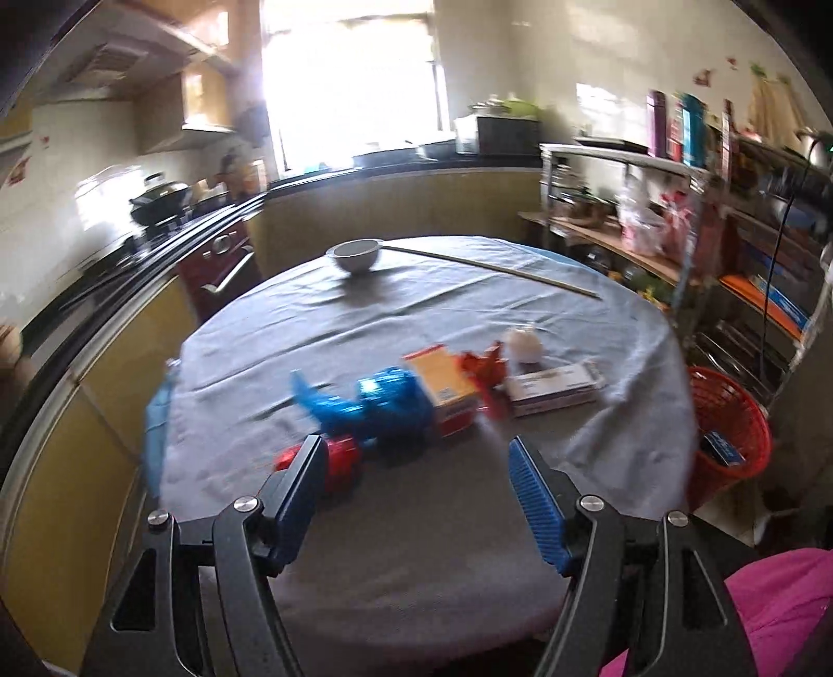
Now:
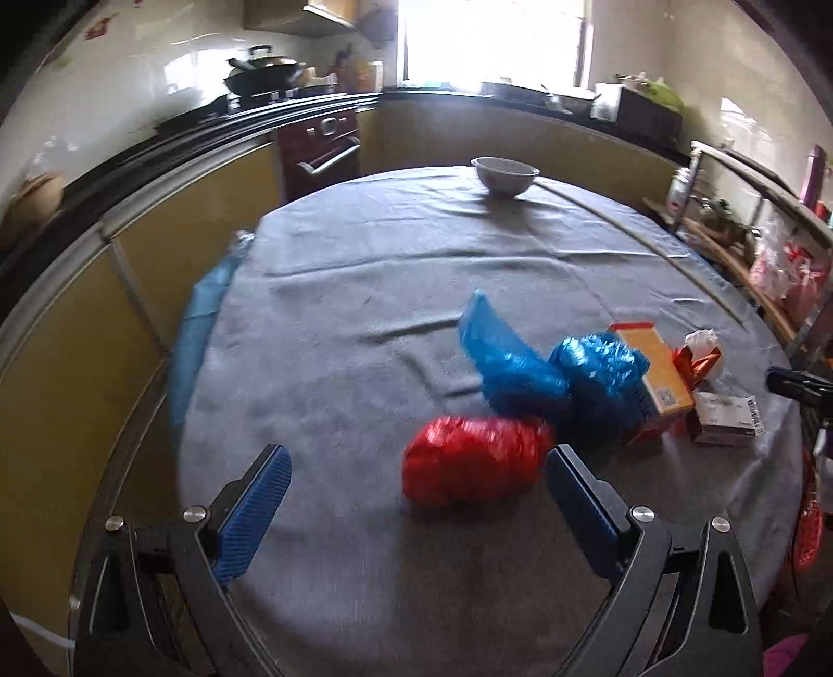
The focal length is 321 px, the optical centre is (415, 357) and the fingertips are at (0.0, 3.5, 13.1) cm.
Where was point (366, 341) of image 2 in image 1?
[258, 418]
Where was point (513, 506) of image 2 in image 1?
[351, 493]
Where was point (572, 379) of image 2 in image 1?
[366, 405]
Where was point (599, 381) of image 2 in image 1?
[377, 401]
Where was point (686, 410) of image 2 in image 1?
[471, 397]
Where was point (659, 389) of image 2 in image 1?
[441, 390]
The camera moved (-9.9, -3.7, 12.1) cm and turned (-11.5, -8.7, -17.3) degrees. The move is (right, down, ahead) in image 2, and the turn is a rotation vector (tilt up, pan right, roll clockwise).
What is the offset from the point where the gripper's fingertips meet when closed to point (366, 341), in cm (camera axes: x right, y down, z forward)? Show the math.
In image 1: (258, 418)
Lens distortion: too large to triangulate
Depth by eye ~ 25.4 cm
Right of the camera = (x - centre x) * depth / focal length = (366 - 415) * 25.4 / 321 = -3.9 cm
Down from the camera = (y - centre y) * depth / focal length = (341 - 357) * 25.4 / 321 = -1.3 cm
Offset = (right, down, depth) - fingertips = (-3.9, -1.3, 25.4) - (0.0, 3.5, 13.1) = (-3.9, -4.8, 12.3) cm
Would closing now pinch that exact spot? no
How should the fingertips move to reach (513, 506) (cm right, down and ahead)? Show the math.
In image 1: (351, 493)
Lens distortion: too large to triangulate
Depth by eye ~ 16.7 cm
Right of the camera ~ 5.7 cm
Down from the camera ~ 8.7 cm
Offset = (right, down, depth) - fingertips = (5.7, 8.7, 16.7) - (0.0, 3.5, 13.1) = (5.7, 5.2, 3.6) cm
Would closing now pinch that exact spot? no
